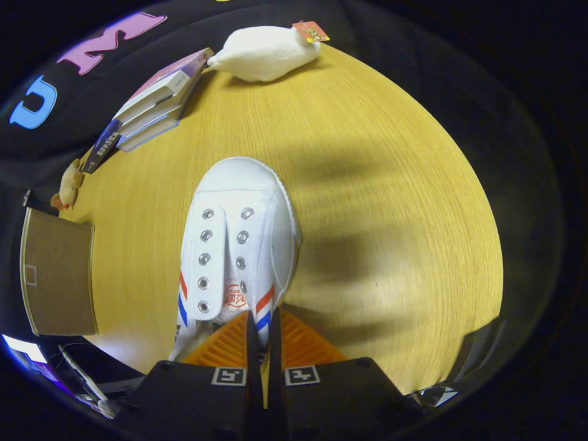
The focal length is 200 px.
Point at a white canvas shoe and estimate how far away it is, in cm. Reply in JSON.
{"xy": [242, 239], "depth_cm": 14.1}
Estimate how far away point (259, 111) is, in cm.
23.3
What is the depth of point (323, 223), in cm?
16.1
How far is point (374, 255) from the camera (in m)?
0.14
